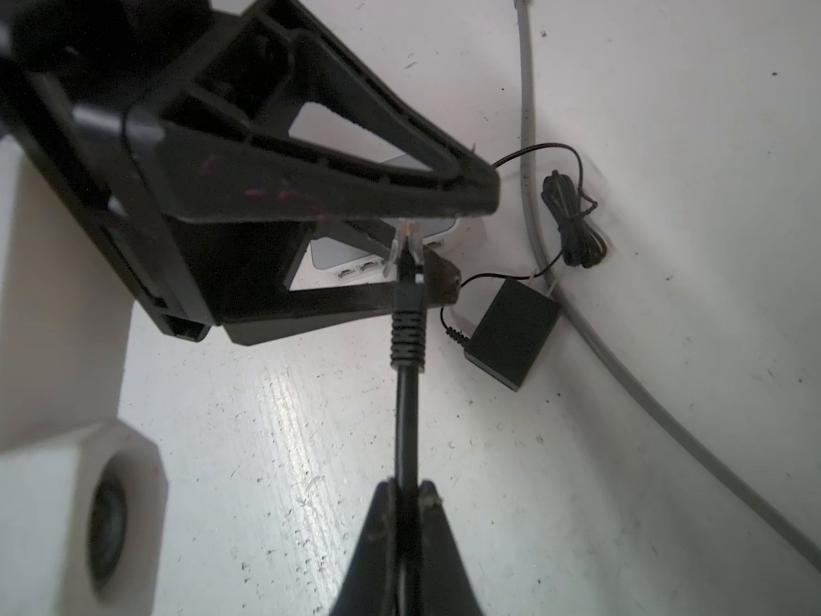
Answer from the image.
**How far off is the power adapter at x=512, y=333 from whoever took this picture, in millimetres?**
201mm

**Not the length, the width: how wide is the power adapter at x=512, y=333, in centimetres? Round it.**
3cm

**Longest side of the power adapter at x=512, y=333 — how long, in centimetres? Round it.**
5cm

